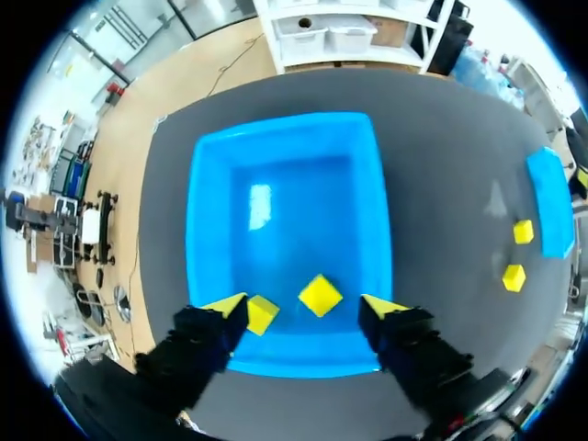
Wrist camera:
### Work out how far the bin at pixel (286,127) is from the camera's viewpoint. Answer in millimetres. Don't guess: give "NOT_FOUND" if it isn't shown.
156 mm.

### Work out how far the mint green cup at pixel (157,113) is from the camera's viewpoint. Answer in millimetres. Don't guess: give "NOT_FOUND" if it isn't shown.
NOT_FOUND

